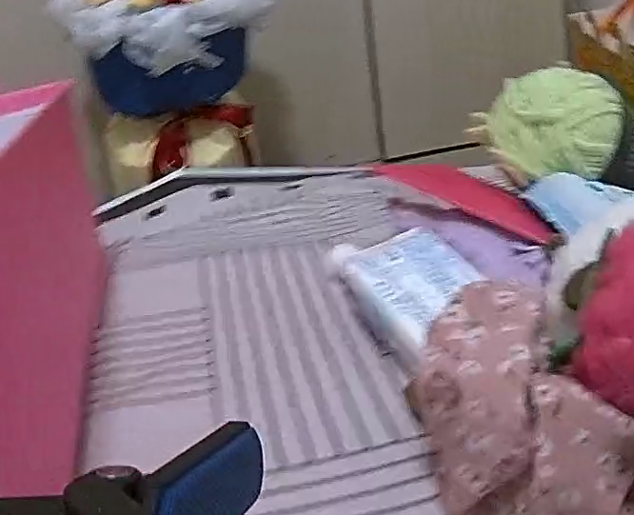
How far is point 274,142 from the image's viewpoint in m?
1.103

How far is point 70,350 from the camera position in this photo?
28.1 centimetres

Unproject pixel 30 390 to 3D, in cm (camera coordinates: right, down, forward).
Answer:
(-9.2, 4.1, 21.0)

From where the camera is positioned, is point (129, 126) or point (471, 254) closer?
point (471, 254)

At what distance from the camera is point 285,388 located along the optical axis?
0.921ft

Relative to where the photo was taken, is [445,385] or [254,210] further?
[254,210]

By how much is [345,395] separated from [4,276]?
0.447ft

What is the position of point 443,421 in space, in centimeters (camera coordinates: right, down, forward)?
(3.3, 4.5, 18.8)

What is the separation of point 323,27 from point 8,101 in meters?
0.743

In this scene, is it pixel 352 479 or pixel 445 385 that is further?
pixel 352 479

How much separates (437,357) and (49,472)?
0.129m

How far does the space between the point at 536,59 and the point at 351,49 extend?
32.9 centimetres

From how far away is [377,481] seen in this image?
22.4 cm

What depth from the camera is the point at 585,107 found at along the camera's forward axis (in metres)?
0.340

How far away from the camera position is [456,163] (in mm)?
1185

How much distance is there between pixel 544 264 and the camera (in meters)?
0.285

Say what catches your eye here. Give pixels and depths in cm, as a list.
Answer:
- white tube (408, 287): 28.6 cm
- red plush (632, 334): 15.9 cm
- floral pink cloth (542, 467): 16.4 cm
- green yarn ball (561, 125): 34.0 cm
- striped table (294, 344): 31.5 cm

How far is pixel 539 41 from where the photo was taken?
1139 millimetres
